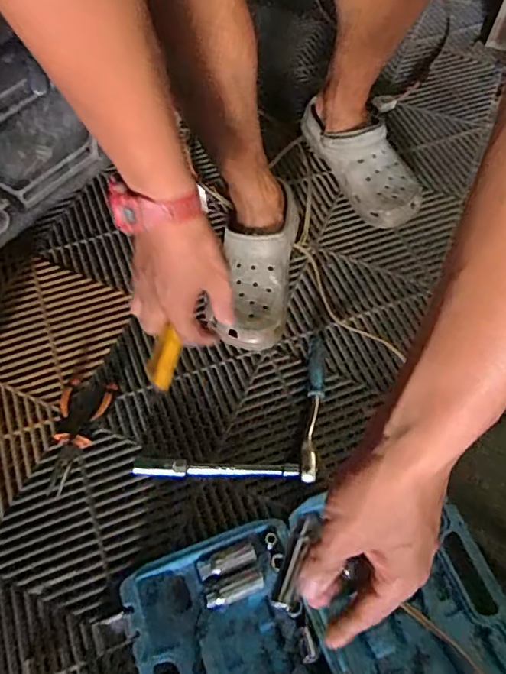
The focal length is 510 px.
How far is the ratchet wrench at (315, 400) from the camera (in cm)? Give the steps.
Opposite edges: (318, 335), (308, 483)
Real size parallel to the image plane ~ 19.7 cm
Size in the image = sqrt((318 - 308)**2 + (483 - 335)**2) = 148 px
Distance from the camera = focal length * real size / size in the image = 510 * 19.7 / 148 = 67.9 cm
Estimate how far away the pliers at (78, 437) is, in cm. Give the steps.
Opposite edges: (103, 383), (47, 494)
Real size parallel to the image plane ~ 16.0 cm
Size in the image = sqrt((103 - 47)**2 + (494 - 383)**2) = 124 px
Distance from the camera = focal length * real size / size in the image = 510 * 16.0 / 124 = 65.8 cm
